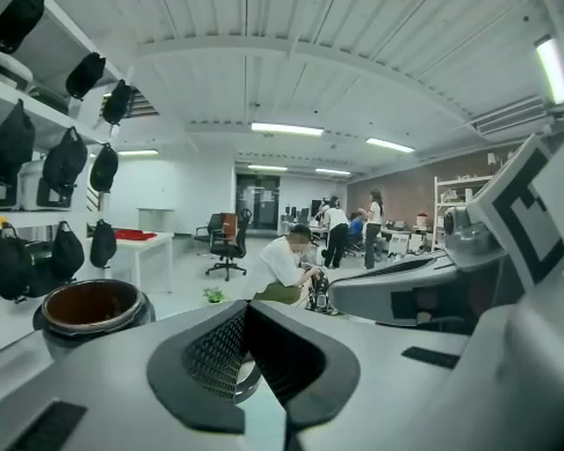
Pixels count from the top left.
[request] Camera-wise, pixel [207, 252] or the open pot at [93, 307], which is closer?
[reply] the open pot at [93, 307]
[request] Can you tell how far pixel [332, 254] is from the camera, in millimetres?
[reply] 3702 millimetres
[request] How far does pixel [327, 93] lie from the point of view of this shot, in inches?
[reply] 89 inches
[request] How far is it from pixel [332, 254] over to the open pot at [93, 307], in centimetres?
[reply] 378 centimetres
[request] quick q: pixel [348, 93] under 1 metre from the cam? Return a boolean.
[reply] false
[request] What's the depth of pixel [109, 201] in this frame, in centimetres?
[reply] 68 centimetres
